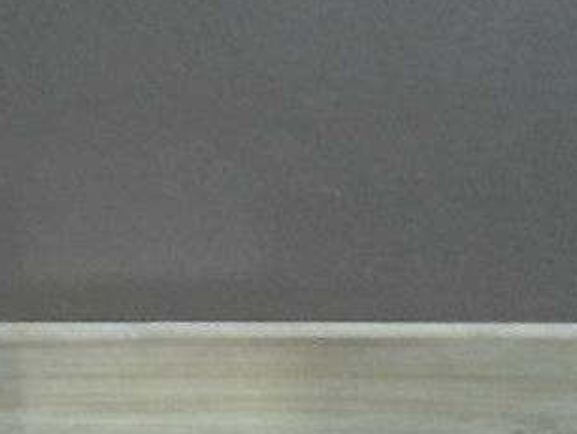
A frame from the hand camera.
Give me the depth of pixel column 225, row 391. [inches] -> The estimated depth of pixel column 225, row 391 from the camera is 8.0 inches.
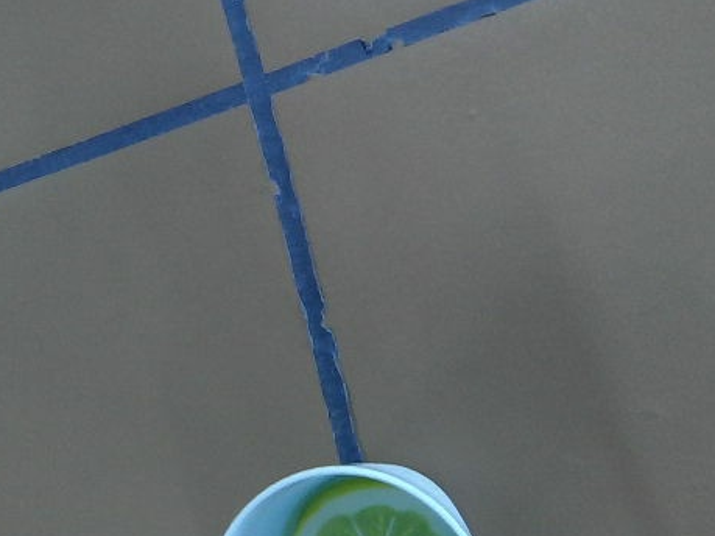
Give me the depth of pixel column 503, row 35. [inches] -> The estimated depth of pixel column 503, row 35 from the camera is 11.2 inches.
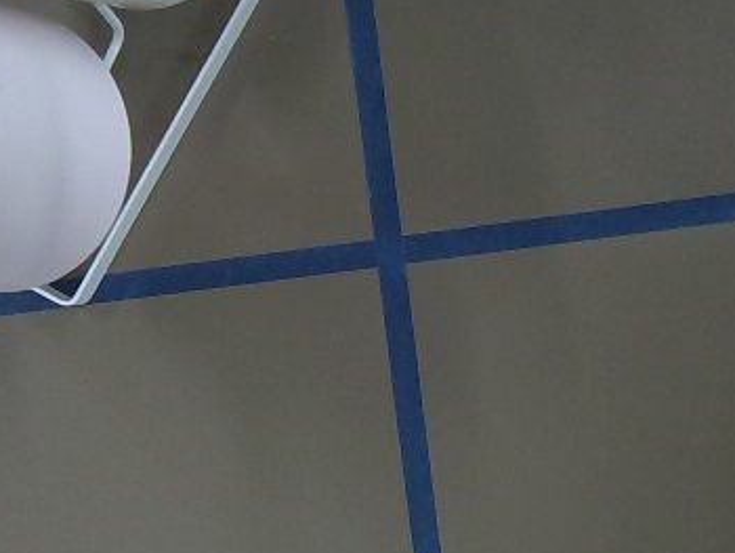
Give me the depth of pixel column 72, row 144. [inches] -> The estimated depth of pixel column 72, row 144 from the camera is 9.5 inches.
